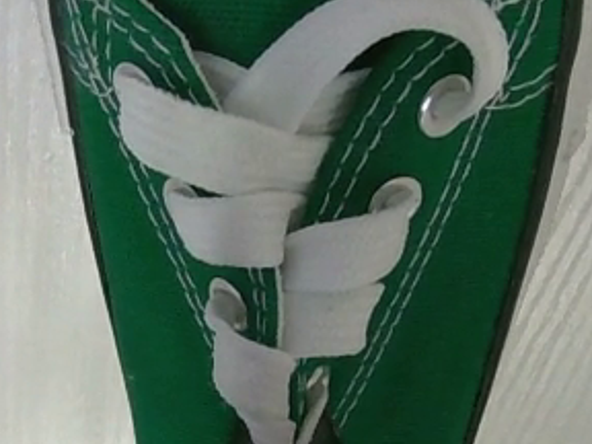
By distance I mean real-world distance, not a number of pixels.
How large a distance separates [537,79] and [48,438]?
0.486ft

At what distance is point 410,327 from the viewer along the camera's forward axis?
13.5 cm

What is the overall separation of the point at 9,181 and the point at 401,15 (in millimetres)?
101

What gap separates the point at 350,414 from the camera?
0.448 feet

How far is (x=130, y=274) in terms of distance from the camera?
13.0 cm

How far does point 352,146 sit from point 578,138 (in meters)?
0.068

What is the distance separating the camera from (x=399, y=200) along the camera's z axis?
0.122 m

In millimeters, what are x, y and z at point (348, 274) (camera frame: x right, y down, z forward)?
(8, 8, 120)

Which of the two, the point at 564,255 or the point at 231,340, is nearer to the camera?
the point at 231,340

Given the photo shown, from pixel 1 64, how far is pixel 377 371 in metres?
0.097

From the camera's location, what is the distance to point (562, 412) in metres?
0.189

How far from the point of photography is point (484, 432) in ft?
0.633

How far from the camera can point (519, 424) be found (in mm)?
191

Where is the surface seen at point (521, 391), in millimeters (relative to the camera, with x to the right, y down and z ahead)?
(53, 40, 188)

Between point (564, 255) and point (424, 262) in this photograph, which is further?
point (564, 255)

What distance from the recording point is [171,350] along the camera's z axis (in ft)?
0.434

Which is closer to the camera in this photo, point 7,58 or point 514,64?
point 514,64

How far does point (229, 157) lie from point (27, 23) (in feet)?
0.239

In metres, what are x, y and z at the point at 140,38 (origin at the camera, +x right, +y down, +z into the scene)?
(-0.021, -0.025, 0.113)

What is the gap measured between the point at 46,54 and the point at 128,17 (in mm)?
58

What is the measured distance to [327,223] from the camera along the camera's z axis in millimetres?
117
